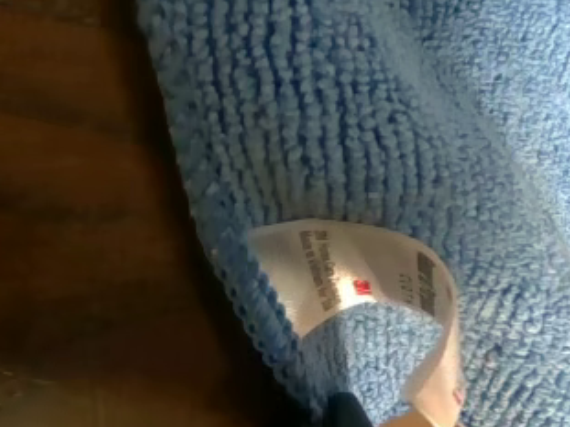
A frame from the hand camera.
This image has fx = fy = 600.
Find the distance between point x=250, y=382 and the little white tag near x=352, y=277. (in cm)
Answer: 2.2 cm
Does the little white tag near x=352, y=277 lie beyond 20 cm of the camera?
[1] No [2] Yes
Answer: [1] No
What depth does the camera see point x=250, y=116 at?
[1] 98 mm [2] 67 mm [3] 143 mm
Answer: [2] 67 mm
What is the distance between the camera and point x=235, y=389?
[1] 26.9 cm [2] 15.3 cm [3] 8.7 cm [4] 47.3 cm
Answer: [3] 8.7 cm
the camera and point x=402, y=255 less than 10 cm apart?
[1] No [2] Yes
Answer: [2] Yes
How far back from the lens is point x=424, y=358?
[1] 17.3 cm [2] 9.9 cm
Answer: [2] 9.9 cm
